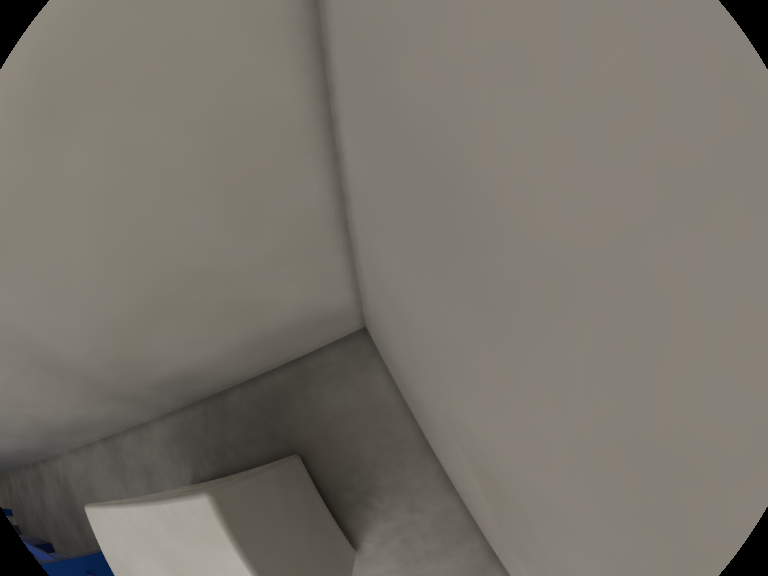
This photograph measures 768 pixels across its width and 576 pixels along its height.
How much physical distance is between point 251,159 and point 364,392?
80.9cm

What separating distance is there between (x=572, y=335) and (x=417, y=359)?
0.327 metres

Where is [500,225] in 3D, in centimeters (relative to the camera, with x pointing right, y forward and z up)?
(5.5, 11.5, 2.9)

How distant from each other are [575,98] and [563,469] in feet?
0.681

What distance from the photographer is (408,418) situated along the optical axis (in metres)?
0.840

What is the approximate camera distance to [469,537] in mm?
623

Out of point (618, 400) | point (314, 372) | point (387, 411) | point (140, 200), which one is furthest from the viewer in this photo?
point (314, 372)

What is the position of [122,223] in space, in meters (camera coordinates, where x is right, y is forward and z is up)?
(-0.332, 0.214, 0.082)

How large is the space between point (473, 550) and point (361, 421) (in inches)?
27.09

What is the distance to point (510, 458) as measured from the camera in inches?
8.08

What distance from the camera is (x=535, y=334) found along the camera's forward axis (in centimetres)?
12.1

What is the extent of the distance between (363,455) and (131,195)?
92.3cm

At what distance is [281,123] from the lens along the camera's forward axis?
0.248 metres

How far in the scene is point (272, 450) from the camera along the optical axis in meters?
0.773

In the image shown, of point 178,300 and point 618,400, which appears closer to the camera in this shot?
point 618,400

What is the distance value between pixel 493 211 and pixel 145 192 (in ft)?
1.164

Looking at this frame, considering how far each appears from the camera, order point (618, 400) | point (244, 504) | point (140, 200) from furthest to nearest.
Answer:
point (244, 504), point (140, 200), point (618, 400)

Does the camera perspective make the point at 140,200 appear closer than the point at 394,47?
No

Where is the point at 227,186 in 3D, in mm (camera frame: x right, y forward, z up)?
(-197, 278, 128)

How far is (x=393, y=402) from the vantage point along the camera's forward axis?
86.6cm

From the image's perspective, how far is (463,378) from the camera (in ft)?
0.812

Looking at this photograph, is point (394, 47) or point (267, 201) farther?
point (267, 201)

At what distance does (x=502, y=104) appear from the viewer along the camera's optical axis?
0.077 meters
